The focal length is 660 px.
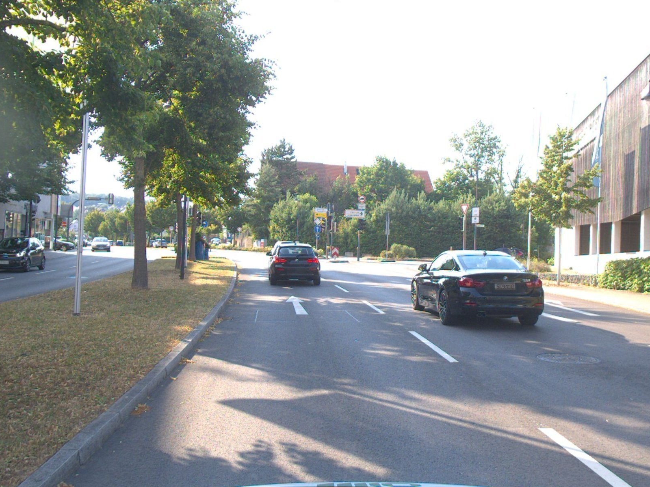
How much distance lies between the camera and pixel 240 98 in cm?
1578

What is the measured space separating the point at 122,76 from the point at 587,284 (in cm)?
2160

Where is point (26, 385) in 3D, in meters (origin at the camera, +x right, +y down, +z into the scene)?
(-2.83, 1.28, 6.27)

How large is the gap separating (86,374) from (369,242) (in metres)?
66.5

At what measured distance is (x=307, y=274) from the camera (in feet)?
73.5

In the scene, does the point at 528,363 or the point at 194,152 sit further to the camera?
the point at 194,152

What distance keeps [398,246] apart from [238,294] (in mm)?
42730

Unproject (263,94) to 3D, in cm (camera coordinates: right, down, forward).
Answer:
(-146, -336, 1550)

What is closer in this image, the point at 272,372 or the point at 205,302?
the point at 272,372

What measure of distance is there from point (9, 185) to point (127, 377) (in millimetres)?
34383

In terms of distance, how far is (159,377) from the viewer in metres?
6.93

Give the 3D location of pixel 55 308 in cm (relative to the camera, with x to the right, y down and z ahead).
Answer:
(-537, 123, 1316)

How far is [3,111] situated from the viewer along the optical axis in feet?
24.1

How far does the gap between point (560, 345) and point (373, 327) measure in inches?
133

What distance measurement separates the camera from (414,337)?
10688 mm

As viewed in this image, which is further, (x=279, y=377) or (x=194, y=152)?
(x=194, y=152)

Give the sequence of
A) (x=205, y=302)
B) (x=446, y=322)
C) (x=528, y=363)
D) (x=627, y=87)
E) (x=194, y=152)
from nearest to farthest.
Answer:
(x=528, y=363)
(x=446, y=322)
(x=205, y=302)
(x=194, y=152)
(x=627, y=87)

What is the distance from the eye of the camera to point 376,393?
684 cm

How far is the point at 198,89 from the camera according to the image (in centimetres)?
1736

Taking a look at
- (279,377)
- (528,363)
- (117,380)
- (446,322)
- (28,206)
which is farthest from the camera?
(28,206)

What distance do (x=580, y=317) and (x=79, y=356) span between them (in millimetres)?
10369

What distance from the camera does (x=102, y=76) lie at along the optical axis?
25.6 ft

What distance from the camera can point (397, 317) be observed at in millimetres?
13748
